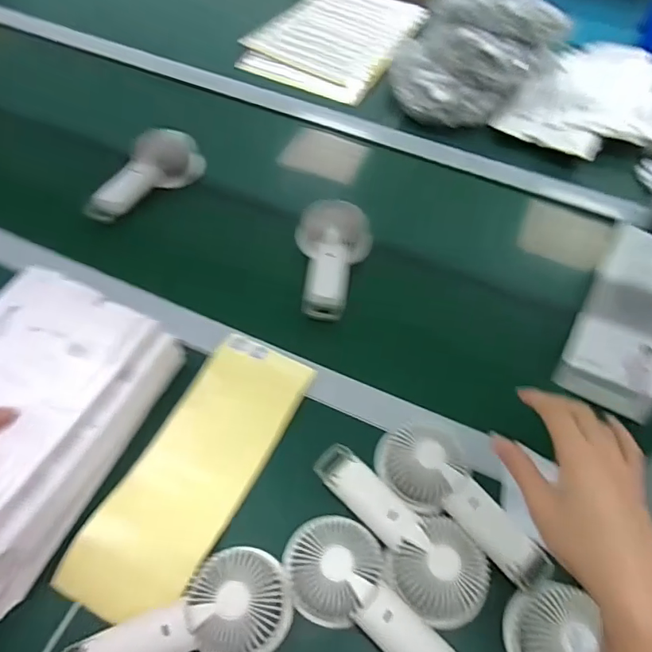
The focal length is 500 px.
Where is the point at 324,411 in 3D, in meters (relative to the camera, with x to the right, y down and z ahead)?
(-0.002, 0.093, 0.539)

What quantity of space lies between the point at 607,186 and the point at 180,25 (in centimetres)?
77.2

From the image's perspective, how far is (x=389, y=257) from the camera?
2.298 ft

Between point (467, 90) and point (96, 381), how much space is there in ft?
2.227

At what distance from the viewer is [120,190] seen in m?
0.670

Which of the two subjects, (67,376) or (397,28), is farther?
(397,28)

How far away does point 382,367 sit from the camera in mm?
696

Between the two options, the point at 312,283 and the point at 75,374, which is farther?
the point at 312,283

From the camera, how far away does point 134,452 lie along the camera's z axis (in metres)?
0.510

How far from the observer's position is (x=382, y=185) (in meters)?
1.003

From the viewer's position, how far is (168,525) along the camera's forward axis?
1.598ft

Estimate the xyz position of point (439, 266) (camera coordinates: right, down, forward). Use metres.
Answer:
(0.155, -0.079, 0.689)

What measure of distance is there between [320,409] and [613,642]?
31.8 centimetres

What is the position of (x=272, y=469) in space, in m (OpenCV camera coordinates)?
(-0.054, 0.147, 0.509)

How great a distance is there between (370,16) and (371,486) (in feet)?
3.005

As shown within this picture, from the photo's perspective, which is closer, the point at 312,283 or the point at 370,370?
the point at 312,283

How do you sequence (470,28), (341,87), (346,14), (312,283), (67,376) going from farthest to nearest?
1. (346,14)
2. (341,87)
3. (470,28)
4. (312,283)
5. (67,376)

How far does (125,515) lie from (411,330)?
41.6 cm

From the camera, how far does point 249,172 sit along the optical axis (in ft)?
3.115

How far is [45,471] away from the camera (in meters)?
0.442

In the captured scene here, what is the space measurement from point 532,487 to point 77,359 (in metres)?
0.420

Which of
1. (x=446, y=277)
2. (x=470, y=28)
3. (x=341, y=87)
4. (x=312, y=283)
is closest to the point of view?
(x=312, y=283)

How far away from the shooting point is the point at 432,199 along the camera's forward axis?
3.153 feet
